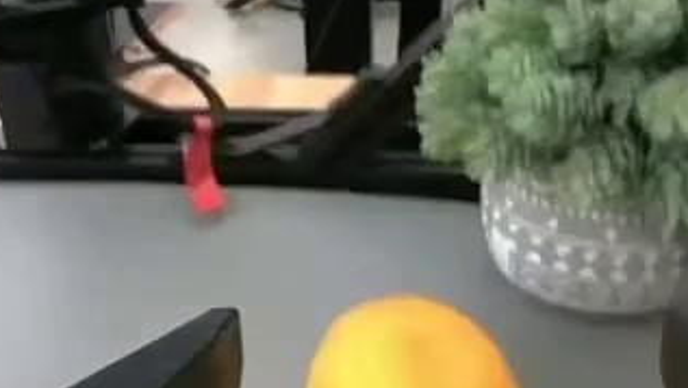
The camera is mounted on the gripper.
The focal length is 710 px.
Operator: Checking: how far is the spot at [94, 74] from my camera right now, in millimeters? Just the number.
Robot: 344
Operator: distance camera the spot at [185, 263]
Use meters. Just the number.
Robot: 0.287
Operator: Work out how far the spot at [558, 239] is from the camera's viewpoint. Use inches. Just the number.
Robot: 9.2
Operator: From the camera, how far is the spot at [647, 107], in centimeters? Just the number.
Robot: 18.8
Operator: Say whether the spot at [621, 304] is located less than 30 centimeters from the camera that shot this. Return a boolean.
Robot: true
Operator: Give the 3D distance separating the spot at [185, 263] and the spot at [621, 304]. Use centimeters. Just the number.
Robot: 16.8
